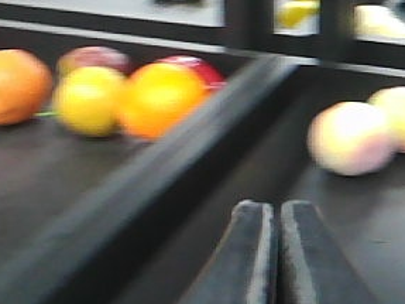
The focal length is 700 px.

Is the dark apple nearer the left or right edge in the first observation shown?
left
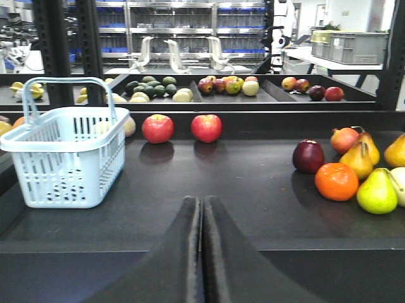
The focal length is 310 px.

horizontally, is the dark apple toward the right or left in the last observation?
right
